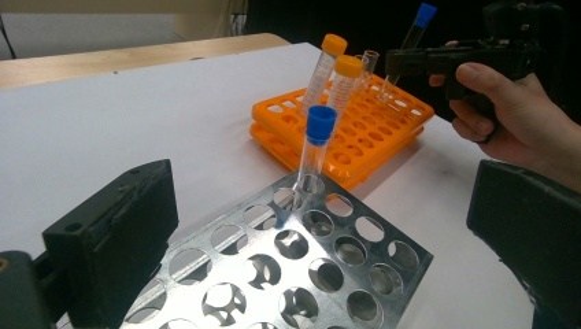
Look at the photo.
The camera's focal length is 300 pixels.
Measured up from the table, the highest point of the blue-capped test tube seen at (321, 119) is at 124 mm.
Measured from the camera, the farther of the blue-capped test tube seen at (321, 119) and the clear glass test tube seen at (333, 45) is the clear glass test tube.
